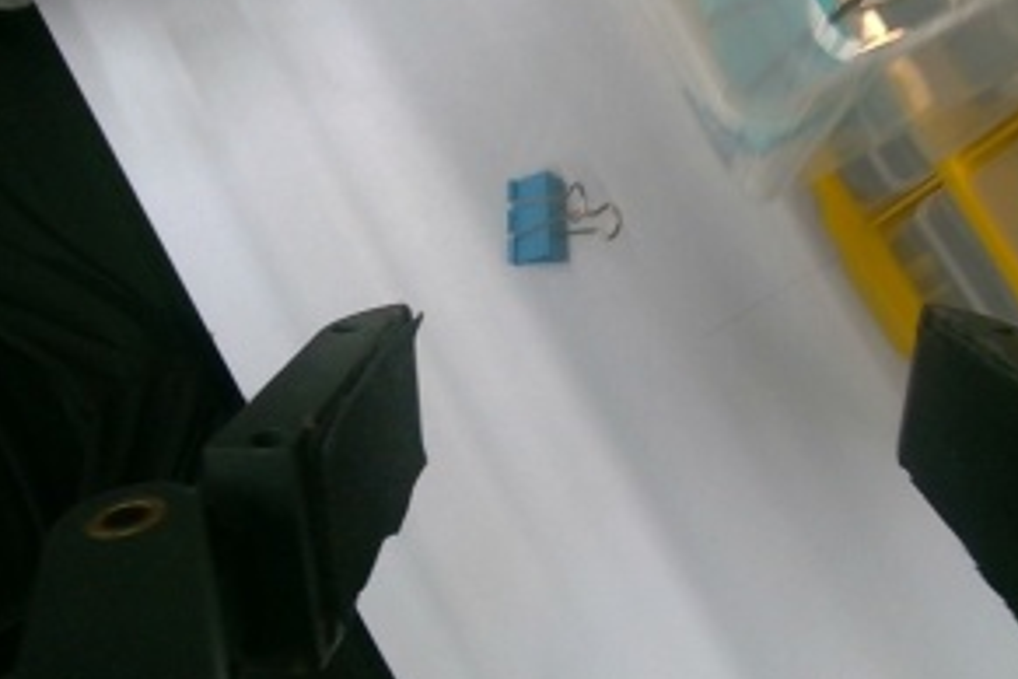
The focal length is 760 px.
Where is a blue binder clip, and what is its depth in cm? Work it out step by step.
Location: (554, 211)
Edges: (564, 180), (564, 260)
Span in the image = 260 − 180 = 80 px
Physical span ≈ 4.0 cm
Distance = focal length × physical span ÷ span in the image = 760 × 4.0 ÷ 80 = 38.0 cm
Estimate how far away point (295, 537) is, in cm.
7.0
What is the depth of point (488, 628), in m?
0.36
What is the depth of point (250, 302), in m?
0.38
